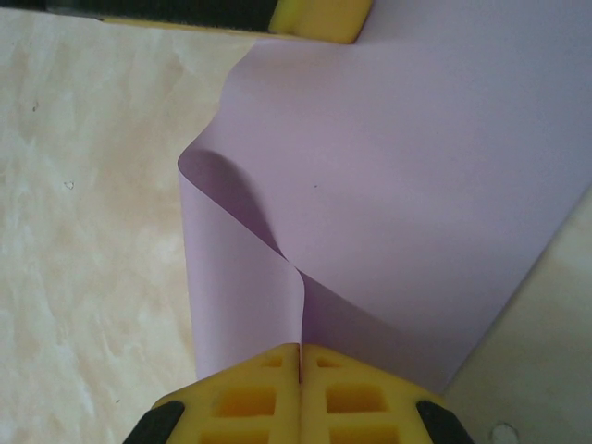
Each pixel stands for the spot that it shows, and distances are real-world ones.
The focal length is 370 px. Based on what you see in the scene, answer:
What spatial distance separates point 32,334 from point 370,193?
165 mm

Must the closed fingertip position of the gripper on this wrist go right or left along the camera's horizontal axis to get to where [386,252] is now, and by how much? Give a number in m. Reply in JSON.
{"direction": "right", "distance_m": 0.021}

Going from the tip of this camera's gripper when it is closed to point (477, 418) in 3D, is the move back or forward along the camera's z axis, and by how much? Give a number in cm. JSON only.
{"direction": "back", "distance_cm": 1.8}

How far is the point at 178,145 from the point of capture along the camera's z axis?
0.13 metres

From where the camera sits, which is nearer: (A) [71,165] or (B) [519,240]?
(B) [519,240]

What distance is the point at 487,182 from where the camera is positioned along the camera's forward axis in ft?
0.26

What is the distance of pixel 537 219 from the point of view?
0.07 meters

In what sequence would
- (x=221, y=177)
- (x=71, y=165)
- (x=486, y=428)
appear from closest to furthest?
(x=486, y=428) → (x=221, y=177) → (x=71, y=165)

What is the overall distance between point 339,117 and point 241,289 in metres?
0.06

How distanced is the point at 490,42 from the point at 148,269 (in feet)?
0.40

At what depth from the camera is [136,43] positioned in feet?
0.48

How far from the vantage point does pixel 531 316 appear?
73 mm

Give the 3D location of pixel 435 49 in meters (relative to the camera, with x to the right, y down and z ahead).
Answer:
(0.034, -0.043, 0.088)

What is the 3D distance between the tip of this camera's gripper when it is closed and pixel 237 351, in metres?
0.02

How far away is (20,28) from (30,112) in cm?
5.5

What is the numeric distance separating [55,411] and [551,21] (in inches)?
8.19

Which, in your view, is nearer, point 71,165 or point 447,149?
point 447,149

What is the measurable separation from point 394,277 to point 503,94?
47 mm

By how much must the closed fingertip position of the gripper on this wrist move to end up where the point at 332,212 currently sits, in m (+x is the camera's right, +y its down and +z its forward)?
(0.009, -0.039, 0.003)

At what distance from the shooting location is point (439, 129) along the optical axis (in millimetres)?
85

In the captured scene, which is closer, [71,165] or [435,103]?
[435,103]

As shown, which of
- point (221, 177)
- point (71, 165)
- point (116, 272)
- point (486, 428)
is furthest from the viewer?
point (71, 165)

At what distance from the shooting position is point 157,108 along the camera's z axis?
136 millimetres

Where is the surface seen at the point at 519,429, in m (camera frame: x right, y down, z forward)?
(0.045, 0.041, 0.072)

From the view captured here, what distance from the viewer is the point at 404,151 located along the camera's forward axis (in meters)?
0.09

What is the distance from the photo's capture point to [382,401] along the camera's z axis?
66 mm

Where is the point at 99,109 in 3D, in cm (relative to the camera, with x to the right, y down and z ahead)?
(-8.4, -5.0, 15.5)
